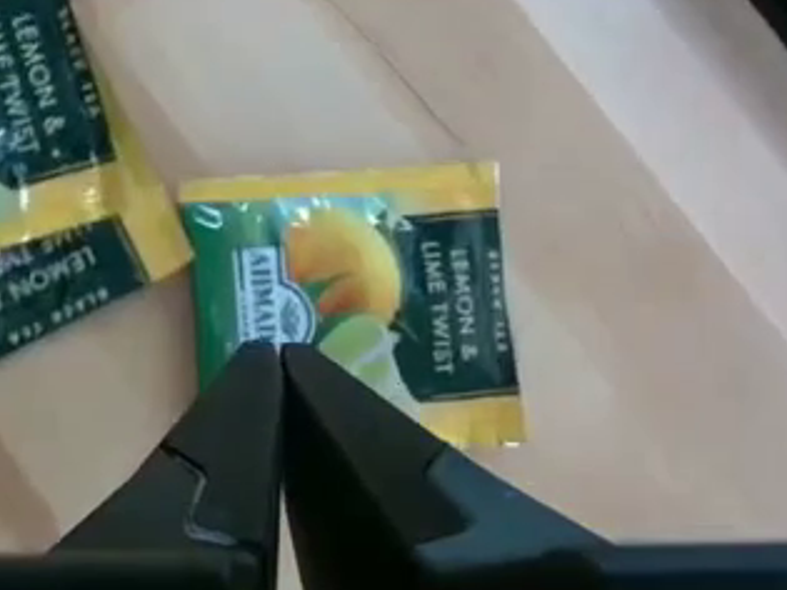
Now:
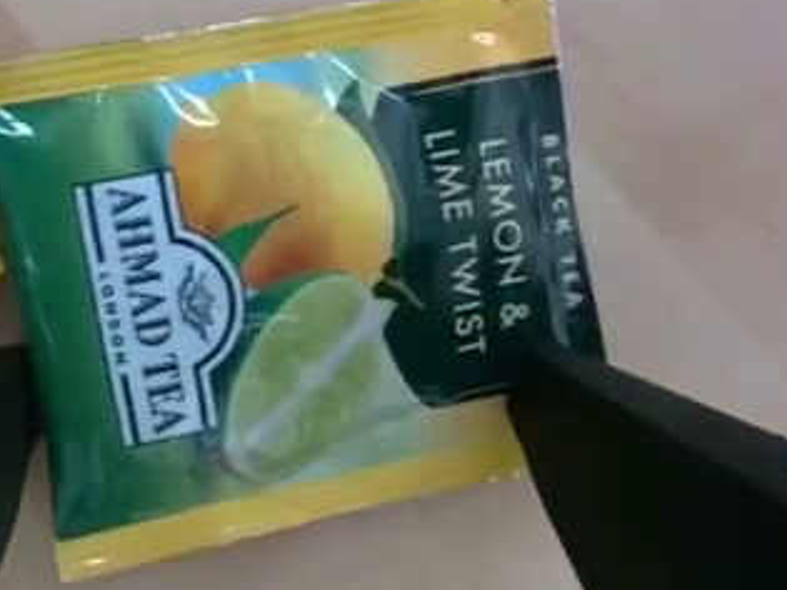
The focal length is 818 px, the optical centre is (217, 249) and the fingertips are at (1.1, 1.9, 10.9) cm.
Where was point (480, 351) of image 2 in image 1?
[449, 372]
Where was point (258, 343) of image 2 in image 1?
[322, 346]
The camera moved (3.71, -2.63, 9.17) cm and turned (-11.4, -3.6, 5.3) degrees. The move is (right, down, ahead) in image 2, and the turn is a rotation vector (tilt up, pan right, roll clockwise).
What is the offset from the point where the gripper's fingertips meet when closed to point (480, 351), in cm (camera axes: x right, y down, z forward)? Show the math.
Match in image 1: (449, 372)
Lens distortion: small
Without the rotation = (449, 372) rotated by (11.4, 3.6, -5.3) degrees = (507, 185)
Disparity in y = 185 − 351 = -166 px
Pixels from centre = 185 − 249 = -64 px
Depth = (focal length × move down − pixels from centre × move ahead) ÷ disparity = (818 × (-2.63) − (-64) × 9.17) ÷ (-166) = (-2151.34 − (-586.88)) ÷ (-166) = -1564.46 ÷ (-166) = 9.4 cm
Right of the camera = (x − centre x) × depth ÷ focal length = (480 − 217) × 9.4 ÷ 818 = 3.0 cm
Down from the camera = (y − centre y) × depth ÷ focal length = (351 − 249) × 9.4 ÷ 818 = 1.2 cm
Offset = (right, down, depth) − fingertips = (3.0, 1.2, 9.4) − (1.1, 1.9, 10.9) = (1.9, -0.7, -1.5) cm
Would the fingertips close on that exact spot? maybe
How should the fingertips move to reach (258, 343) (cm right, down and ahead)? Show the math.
Match in image 1: (322, 346)
Lens distortion: small
Without the rotation = (322, 346) rotated by (11.4, 3.6, -5.3) degrees = (376, 170)
Disparity in y = 170 − 343 = -173 px
Pixels from centre = 170 − 249 = -79 px
Depth = (focal length × move down − pixels from centre × move ahead) ÷ disparity = (818 × (-2.63) − (-79) × 9.17) ÷ (-173) = (-2151.34 − (-724.43)) ÷ (-173) = -1426.91 ÷ (-173) = 8.2 cm
Right of the camera = (x − centre x) × depth ÷ focal length = (258 − 217) × 8.2 ÷ 818 = 0.4 cm
Down from the camera = (y − centre y) × depth ÷ focal length = (343 − 249) × 8.2 ÷ 818 = 0.9 cm
Offset = (right, down, depth) − fingertips = (0.4, 0.9, 8.2) − (1.1, 1.9, 10.9) = (-0.7, -1.0, -2.7) cm
Would the fingertips close on that exact spot? maybe
